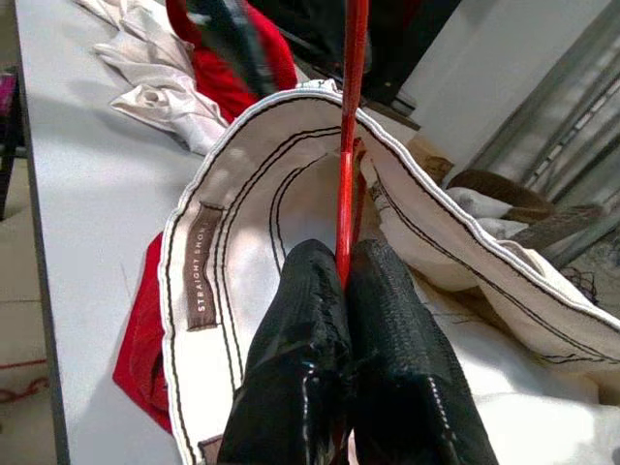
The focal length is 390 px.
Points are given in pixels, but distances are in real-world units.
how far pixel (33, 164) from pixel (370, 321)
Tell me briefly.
Looks like 0.300 m.
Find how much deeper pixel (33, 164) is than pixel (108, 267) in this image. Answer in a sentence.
Depth difference is 0.038 m.
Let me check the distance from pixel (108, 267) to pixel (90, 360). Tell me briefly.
roughly 0.066 m
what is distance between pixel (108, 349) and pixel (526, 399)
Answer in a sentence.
It comes to 0.191 m.
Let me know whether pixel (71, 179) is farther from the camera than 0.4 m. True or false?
False
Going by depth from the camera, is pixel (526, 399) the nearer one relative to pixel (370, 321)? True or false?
False
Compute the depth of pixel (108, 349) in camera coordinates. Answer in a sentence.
Pixel (108, 349) sits about 0.199 m away.
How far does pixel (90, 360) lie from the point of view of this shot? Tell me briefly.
0.190 m from the camera.
